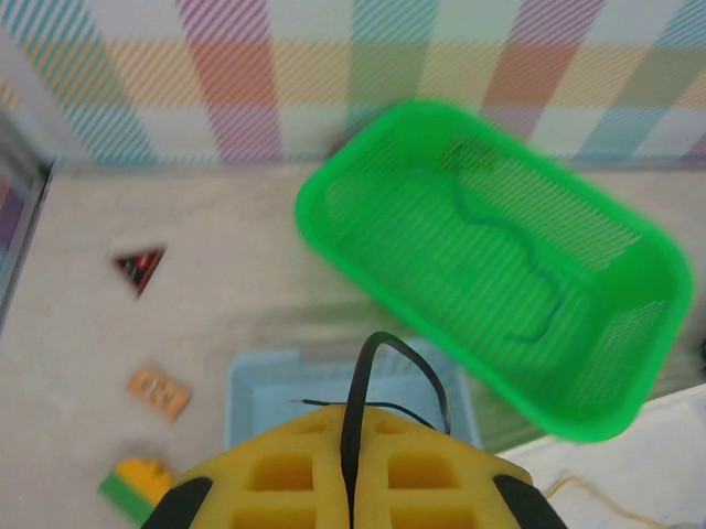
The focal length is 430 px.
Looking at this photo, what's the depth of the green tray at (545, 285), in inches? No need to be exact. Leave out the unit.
21
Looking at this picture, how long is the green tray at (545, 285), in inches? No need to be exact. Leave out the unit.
15
